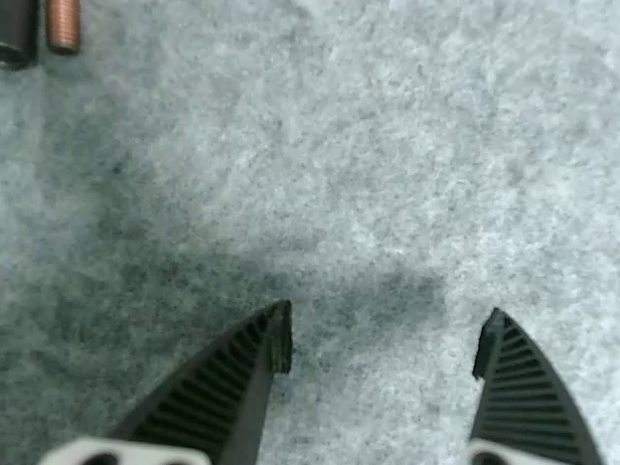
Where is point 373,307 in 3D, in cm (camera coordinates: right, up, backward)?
(1.9, -2.3, -13.7)

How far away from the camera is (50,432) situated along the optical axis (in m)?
0.13

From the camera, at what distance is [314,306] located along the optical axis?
137mm

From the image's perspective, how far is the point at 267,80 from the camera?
5.74 inches

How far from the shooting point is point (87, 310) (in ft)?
0.45

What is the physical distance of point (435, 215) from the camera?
0.14 meters

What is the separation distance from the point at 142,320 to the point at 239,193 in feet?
0.16

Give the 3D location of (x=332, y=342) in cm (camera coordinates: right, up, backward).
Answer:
(0.7, -3.3, -13.5)

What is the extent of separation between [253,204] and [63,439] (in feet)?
0.29

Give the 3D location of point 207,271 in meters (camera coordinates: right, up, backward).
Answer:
(-0.031, -0.012, -0.138)

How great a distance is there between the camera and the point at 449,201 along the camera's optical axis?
5.55 inches

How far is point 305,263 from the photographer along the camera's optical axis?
0.14m

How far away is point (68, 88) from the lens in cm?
14.5

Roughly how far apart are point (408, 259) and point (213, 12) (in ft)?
0.34

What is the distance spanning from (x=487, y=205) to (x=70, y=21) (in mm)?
143

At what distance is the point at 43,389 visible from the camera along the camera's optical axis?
13.3 cm

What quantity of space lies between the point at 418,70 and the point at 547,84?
4.3 cm

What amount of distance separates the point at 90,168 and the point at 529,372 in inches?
5.27
